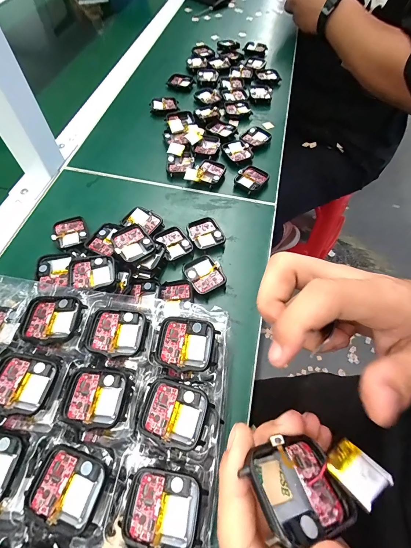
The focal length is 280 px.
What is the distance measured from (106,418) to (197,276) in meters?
0.16

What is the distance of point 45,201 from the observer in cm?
35.8

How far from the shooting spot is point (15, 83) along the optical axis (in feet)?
1.00

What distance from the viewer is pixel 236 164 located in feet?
1.31

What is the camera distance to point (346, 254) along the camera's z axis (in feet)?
4.08

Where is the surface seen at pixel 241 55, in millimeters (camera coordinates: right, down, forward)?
(71, -435, 564)

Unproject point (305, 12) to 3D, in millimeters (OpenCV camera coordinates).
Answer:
(205, -534, 577)

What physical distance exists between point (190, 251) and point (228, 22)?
2.158 ft

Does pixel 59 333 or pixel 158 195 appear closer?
pixel 59 333

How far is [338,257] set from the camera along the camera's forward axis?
122.9 centimetres

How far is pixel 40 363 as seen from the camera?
210 mm

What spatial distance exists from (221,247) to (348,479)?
241 mm

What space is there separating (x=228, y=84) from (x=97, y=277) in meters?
0.44

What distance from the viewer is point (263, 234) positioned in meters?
0.34

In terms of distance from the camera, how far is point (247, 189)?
375 mm

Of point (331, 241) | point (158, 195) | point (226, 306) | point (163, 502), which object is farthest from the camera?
point (331, 241)

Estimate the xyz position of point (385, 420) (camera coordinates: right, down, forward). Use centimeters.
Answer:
(7.7, 6.3, 12.1)

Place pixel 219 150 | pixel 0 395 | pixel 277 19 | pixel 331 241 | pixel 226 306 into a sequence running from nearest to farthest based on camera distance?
pixel 0 395 → pixel 226 306 → pixel 219 150 → pixel 277 19 → pixel 331 241

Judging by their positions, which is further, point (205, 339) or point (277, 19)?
point (277, 19)

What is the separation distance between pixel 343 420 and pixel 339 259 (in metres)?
1.01

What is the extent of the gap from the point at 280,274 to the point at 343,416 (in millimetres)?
275

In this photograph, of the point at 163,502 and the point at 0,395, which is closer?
the point at 163,502

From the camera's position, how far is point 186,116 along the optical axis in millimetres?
455
